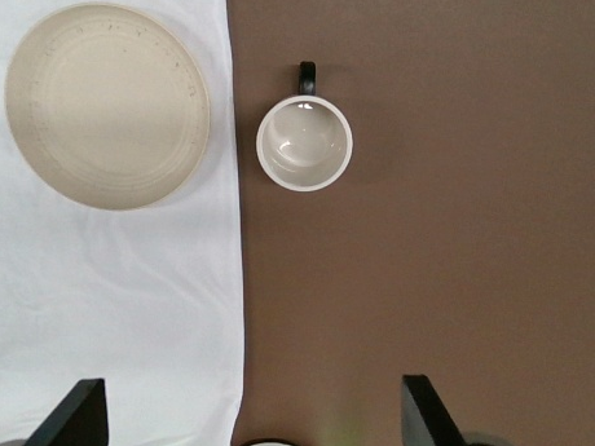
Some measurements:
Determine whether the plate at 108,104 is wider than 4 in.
yes

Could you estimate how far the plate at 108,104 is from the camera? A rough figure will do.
I'd say 22 in.

